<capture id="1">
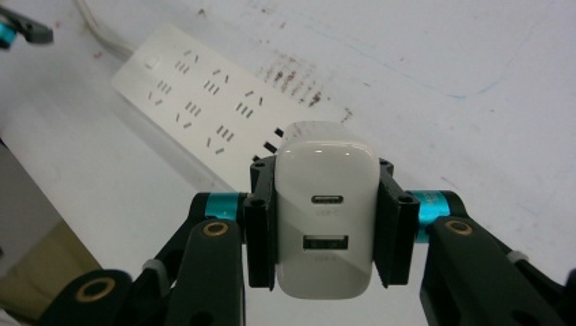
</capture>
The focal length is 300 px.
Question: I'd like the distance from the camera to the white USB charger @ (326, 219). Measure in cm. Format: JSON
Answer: {"value_cm": 8.9}

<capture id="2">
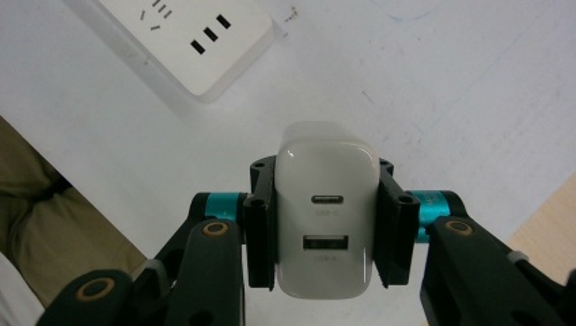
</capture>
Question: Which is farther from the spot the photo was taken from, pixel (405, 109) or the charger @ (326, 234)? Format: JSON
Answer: {"value": "pixel (405, 109)"}

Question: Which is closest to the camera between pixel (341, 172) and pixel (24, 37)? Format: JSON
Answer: {"value": "pixel (341, 172)"}

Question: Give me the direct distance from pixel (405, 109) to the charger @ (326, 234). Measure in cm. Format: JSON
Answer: {"value_cm": 20.4}

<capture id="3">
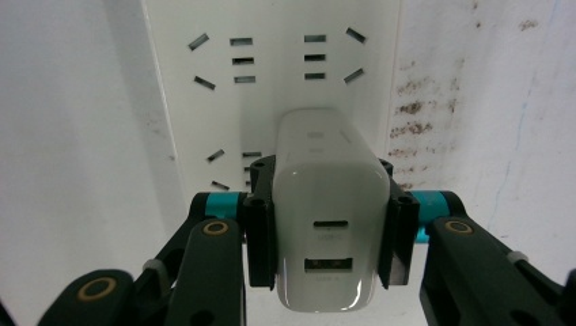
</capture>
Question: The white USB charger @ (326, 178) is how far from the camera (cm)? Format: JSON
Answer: {"value_cm": 7.0}

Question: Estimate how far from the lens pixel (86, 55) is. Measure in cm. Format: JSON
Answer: {"value_cm": 12.4}

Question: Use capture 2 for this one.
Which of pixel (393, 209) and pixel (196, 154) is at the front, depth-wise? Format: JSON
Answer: {"value": "pixel (393, 209)"}

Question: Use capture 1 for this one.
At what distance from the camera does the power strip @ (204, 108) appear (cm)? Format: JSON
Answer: {"value_cm": 25.7}

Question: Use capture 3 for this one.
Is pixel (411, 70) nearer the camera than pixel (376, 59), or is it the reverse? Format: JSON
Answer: {"value": "pixel (376, 59)"}

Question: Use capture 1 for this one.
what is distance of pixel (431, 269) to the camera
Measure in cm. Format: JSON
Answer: {"value_cm": 7.1}

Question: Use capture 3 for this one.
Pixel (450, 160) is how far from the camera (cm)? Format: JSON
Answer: {"value_cm": 15.8}

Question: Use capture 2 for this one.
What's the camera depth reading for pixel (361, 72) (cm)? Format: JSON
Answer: {"value_cm": 25.8}

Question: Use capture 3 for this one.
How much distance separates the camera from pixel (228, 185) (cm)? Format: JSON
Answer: {"value_cm": 12.3}

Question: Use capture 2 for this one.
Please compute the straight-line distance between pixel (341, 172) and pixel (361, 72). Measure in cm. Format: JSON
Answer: {"value_cm": 19.7}

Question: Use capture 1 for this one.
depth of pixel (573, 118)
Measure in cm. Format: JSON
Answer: {"value_cm": 21.8}

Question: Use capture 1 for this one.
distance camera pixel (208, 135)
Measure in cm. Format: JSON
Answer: {"value_cm": 24.8}

